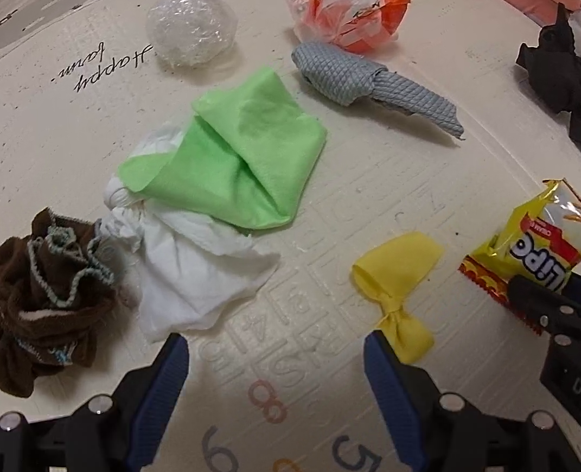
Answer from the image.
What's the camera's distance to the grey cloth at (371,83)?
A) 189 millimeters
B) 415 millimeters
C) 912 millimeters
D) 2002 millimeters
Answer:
A
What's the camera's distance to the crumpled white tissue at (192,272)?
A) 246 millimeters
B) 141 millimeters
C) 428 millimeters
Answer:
B
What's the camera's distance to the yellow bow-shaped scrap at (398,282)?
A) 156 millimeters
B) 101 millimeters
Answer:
A
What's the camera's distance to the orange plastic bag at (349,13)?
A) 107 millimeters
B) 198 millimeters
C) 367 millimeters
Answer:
B
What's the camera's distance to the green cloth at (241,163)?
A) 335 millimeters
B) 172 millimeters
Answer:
B
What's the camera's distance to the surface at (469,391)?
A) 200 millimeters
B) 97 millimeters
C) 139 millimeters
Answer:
C
